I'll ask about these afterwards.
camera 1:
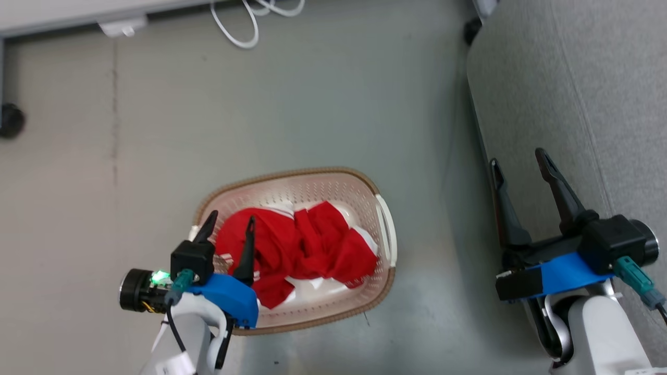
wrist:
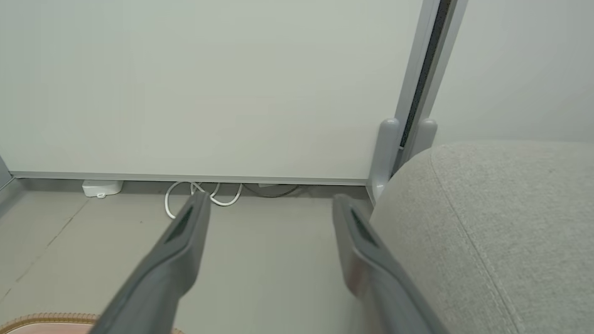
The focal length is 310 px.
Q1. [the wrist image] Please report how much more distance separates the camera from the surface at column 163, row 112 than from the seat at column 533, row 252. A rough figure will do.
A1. 42cm

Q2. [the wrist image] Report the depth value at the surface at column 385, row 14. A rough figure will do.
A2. 56cm

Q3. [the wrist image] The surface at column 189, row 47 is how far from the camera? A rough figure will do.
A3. 58cm

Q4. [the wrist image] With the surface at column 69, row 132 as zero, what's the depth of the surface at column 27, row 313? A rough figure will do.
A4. -17cm

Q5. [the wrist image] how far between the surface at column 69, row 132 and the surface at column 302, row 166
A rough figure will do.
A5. 55cm

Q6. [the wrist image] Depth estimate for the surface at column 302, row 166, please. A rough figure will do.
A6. 74cm

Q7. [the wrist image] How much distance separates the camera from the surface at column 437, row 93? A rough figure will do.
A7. 65cm

